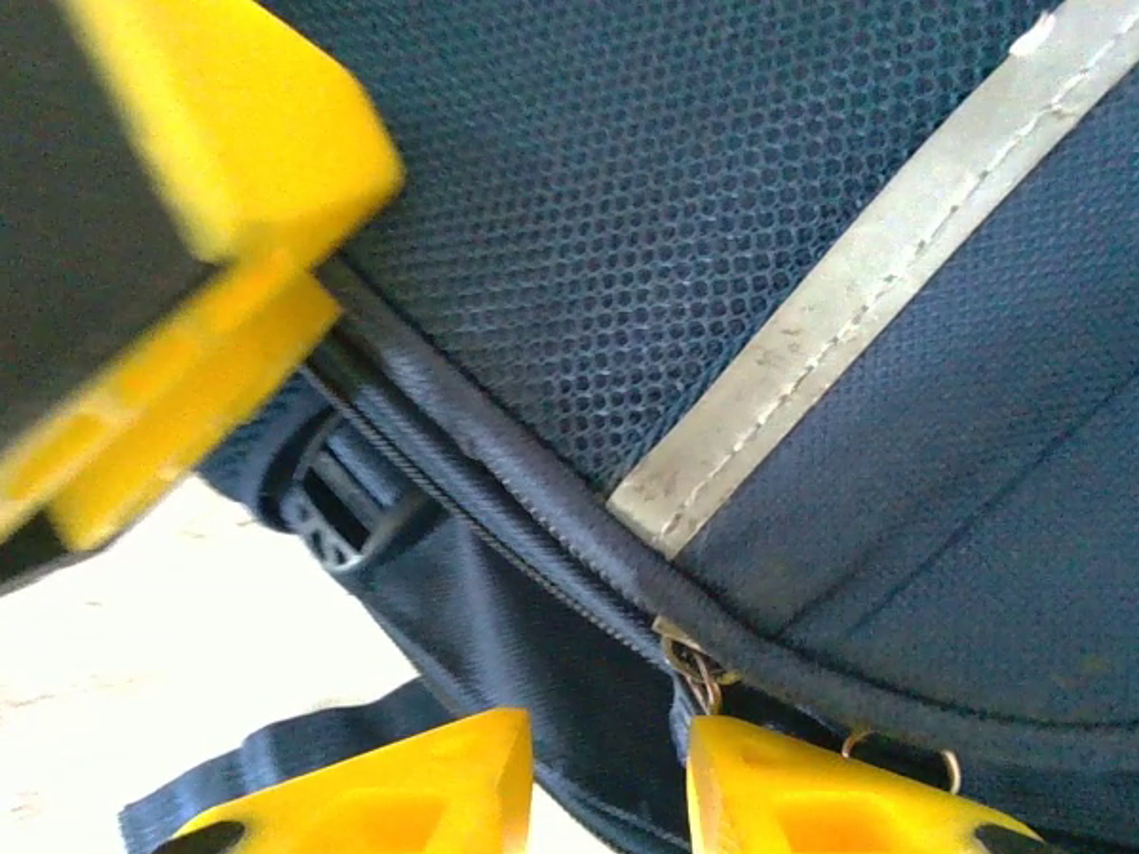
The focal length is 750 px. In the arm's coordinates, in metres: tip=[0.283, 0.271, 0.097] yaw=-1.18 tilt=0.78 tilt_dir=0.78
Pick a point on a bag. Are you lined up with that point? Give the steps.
Bag: pixel (780, 331)
Spot straight below the gripper: (746, 716)
Error right in the picture: about 0.025 m
Error up in the picture: about 0.046 m
Picture right, in the arm's axes = (cos(yaw), sin(yaw)) = (cos(-1.18), sin(-1.18)) = (0.381, -0.925)
Picture up, in the arm's axes = (-sin(yaw), cos(yaw)) = (0.925, 0.381)
Move = error right * picture right + error up * picture up = 0.025 * (0.381, -0.925) + 0.046 * (0.925, 0.381) = (0.052, -0.006) m
New position = tip + move = (0.283, 0.271) + (0.052, -0.006) = (0.335, 0.265) m
Length of the move = sqrt(0.052^2 + (-0.006)^2) = 0.052 m
Lined up (within 0.02 m)? 0.052 >= 0.02, so no
